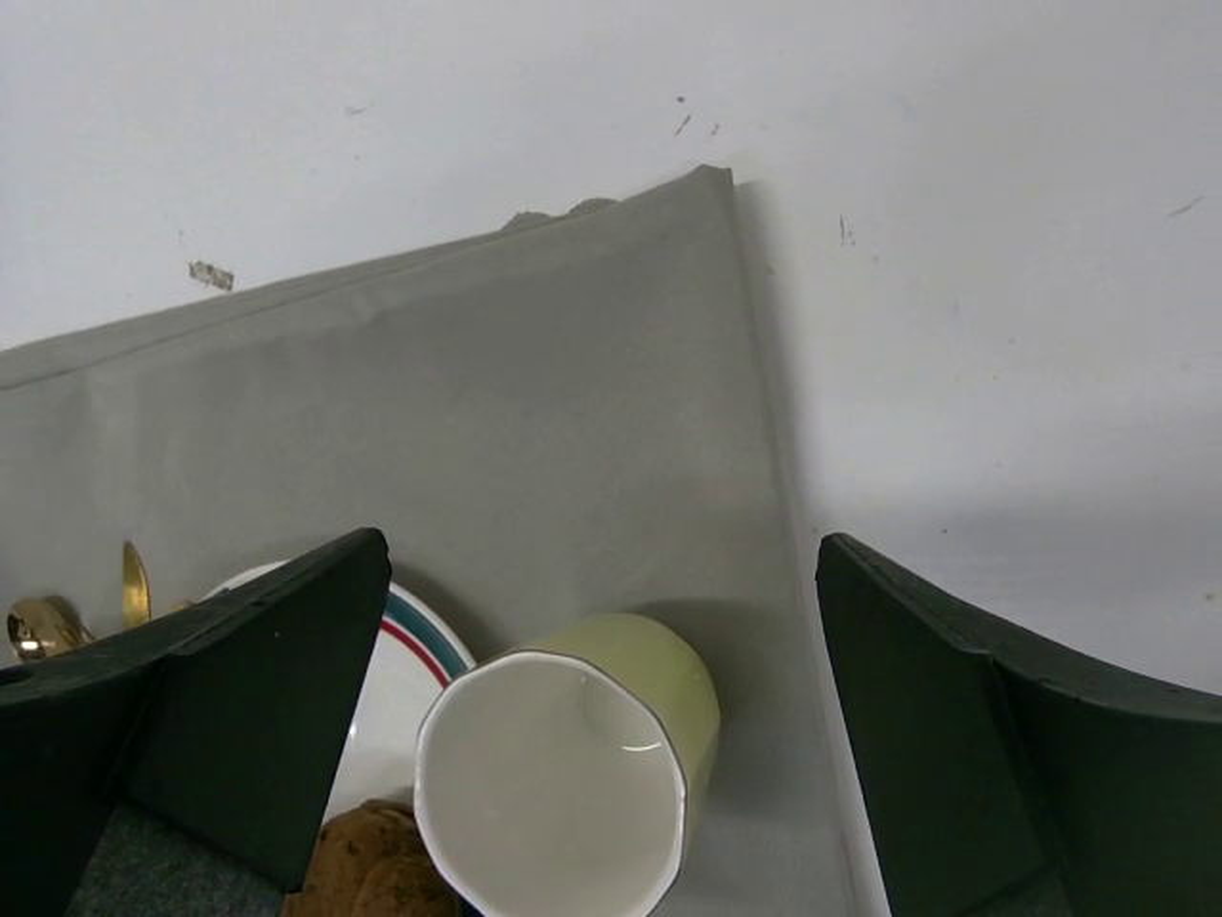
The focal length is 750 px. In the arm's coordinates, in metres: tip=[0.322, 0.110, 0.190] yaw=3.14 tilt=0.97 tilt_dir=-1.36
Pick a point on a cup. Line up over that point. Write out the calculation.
Cup: pixel (566, 753)
Where the gripper would land: (733, 527)
Gap right in the image ≈ -0.060 m
Gap up in the image ≈ -0.087 m
Image right, in the arm's axes = (cos(yaw), sin(yaw)) = (cos(3.14), sin(3.14)) = (-1.000, 0.002)
Image up, in the arm's axes = (-sin(yaw), cos(yaw)) = (-0.002, -1.000)
Move = gap right * image right + gap up * image up = -0.060 * (-1.000, 0.002) + (-0.087) * (-0.002, -1.000) = (0.060, 0.087) m
Goal = tip + move = (0.322, 0.110) + (0.060, 0.087) = (0.382, 0.197) m
Distance to move = sqrt(0.060^2 + 0.087^2) = 0.106 m
Lined up to begin with (within 0.02 m)? 0.106 >= 0.02, so no
